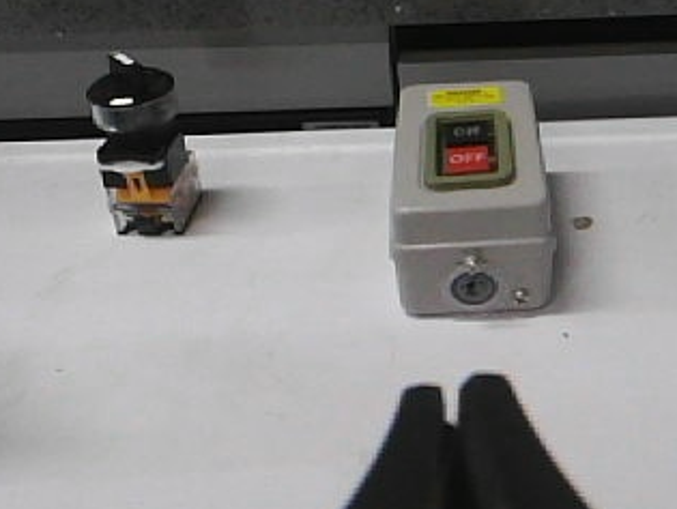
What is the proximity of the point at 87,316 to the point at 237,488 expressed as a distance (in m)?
0.114

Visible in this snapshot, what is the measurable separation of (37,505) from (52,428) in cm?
3.3

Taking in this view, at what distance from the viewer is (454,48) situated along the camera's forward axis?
48.3 centimetres

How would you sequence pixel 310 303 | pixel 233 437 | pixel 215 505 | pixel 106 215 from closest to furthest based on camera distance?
pixel 215 505 < pixel 233 437 < pixel 310 303 < pixel 106 215

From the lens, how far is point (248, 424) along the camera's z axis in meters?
0.351

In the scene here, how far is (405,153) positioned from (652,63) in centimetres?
15.3

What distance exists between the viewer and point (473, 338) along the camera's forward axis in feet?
1.210

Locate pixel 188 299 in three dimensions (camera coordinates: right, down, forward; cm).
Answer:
(-5.6, 1.7, 41.2)

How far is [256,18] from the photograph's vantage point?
47.3cm

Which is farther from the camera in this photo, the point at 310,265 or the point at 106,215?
the point at 106,215

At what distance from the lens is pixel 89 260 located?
44.3 centimetres

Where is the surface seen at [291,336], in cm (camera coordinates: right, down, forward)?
(-1.7, 2.9, 38.5)

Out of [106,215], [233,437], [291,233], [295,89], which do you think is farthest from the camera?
[295,89]

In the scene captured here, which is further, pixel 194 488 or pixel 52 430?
pixel 52 430

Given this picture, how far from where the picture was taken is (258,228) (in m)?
0.447

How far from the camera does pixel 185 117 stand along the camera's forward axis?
0.522m

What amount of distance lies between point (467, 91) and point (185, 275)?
133mm

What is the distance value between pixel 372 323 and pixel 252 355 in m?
0.044

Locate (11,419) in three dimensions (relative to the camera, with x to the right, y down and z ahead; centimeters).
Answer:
(-10.6, 5.4, 37.0)

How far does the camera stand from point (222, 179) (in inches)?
19.08

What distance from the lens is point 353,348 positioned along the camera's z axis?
0.374 meters

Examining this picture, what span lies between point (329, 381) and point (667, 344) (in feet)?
0.379

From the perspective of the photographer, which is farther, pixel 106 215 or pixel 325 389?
pixel 106 215
